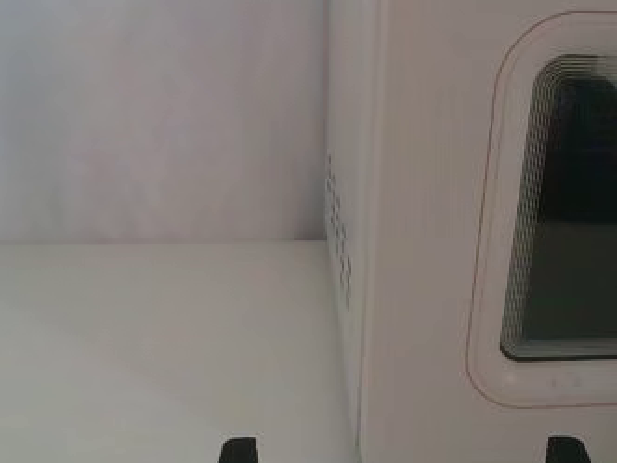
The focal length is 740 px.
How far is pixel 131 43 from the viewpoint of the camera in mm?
523

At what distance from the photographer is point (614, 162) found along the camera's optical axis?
268 millimetres

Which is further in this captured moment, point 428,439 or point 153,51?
point 153,51

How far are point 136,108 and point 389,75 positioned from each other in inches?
13.18

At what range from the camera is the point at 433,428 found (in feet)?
0.998

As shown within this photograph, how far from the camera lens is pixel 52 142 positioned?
54.9 centimetres

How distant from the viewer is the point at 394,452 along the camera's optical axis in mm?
309

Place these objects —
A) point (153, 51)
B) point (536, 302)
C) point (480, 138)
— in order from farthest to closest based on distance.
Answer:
1. point (153, 51)
2. point (536, 302)
3. point (480, 138)

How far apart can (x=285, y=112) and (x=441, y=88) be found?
1.017 feet

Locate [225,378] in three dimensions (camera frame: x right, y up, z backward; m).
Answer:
(-0.047, -0.084, -0.428)

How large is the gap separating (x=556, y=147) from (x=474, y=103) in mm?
39

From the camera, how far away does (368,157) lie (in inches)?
10.58

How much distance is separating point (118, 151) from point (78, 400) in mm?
210

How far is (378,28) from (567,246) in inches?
4.45

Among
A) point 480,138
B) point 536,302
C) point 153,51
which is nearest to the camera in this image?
point 480,138

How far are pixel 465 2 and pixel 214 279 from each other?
13.22 inches

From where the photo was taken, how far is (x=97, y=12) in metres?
0.513

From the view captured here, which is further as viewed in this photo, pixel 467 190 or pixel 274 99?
pixel 274 99

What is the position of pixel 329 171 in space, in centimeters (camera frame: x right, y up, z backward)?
(1.6, 4.2, -51.6)

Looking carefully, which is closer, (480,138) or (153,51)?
(480,138)

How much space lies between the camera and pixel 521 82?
24.6 centimetres

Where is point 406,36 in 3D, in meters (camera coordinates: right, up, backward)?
(0.032, 0.064, -0.239)

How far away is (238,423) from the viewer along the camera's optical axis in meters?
0.393
